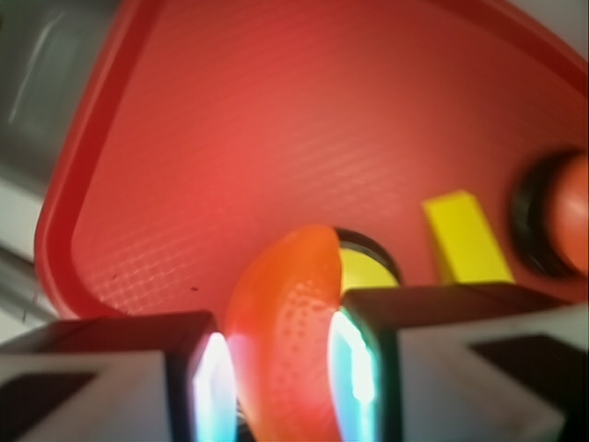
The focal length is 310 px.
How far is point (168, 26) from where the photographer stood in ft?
0.621

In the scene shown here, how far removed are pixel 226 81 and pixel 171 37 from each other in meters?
0.048

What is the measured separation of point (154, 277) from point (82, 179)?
8.0cm

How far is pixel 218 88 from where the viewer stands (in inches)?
7.50

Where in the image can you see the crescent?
(281, 331)

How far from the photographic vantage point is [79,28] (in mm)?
206

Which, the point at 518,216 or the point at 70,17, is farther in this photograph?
the point at 70,17

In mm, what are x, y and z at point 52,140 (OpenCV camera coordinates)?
(-166, -62, 210)

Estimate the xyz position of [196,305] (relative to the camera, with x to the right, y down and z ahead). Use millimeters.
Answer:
(-55, 53, 199)

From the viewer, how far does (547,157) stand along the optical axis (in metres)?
0.170

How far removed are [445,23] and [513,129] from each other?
3.16 inches

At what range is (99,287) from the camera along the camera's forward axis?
0.202m

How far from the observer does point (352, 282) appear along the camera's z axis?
0.157 metres

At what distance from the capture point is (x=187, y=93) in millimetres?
192

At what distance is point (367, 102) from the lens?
186 mm

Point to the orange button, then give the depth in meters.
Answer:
(570, 216), 0.146 meters
